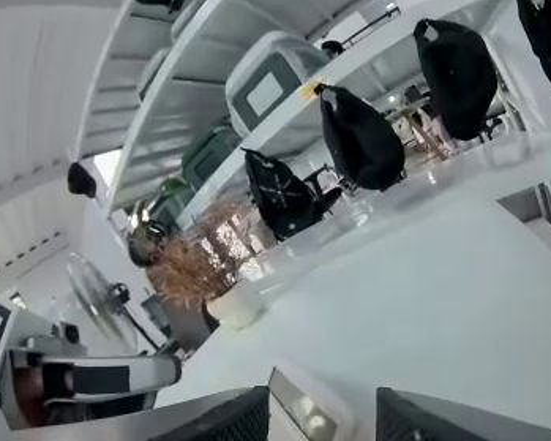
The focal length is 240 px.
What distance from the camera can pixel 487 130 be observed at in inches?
15.42

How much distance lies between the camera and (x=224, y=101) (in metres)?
1.225

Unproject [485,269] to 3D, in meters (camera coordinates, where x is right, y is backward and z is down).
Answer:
(0.199, -0.172, 0.038)

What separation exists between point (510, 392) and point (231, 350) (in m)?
0.409

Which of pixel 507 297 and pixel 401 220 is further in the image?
pixel 401 220

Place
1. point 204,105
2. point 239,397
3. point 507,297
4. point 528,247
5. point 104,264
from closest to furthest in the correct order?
point 239,397
point 507,297
point 528,247
point 204,105
point 104,264

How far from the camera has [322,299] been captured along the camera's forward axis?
1.146 feet

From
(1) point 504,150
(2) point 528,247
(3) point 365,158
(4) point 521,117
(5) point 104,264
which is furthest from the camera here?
(5) point 104,264

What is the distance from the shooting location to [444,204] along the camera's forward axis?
0.469 meters

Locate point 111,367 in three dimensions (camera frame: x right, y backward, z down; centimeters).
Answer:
(-11.7, -13.2, 9.2)

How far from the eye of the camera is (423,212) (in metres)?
0.498

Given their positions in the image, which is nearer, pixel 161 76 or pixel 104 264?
pixel 161 76

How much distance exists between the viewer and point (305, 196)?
0.666 meters

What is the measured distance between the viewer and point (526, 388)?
0.205 feet

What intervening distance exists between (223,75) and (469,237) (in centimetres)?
110.8

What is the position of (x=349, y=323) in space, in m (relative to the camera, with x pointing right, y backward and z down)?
(0.083, -0.243, 0.115)

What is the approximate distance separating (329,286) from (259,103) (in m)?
0.601

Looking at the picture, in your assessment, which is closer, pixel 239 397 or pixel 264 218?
pixel 239 397

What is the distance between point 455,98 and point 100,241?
4.026m

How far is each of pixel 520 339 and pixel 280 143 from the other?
2.729 ft

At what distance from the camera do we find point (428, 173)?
2.849ft

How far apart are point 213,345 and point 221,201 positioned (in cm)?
30.4

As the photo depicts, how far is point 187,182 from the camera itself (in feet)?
3.862
